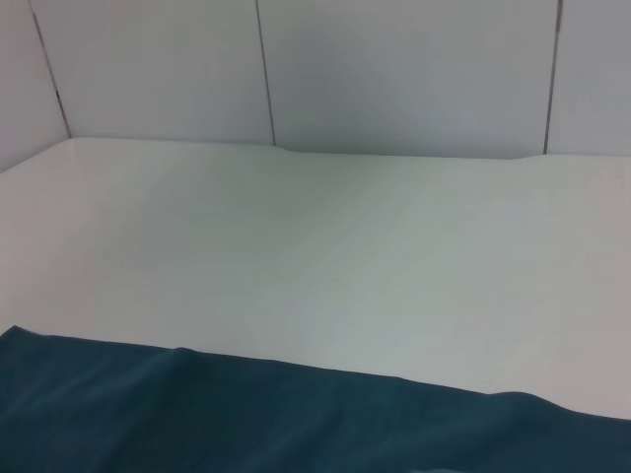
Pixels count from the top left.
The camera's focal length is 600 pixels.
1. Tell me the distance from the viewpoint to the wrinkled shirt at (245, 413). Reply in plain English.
The camera is 42.9 cm from the wrinkled shirt at (245, 413).
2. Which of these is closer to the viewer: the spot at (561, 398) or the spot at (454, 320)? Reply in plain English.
The spot at (561, 398) is the nearer one.
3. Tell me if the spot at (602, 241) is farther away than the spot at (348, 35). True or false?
False
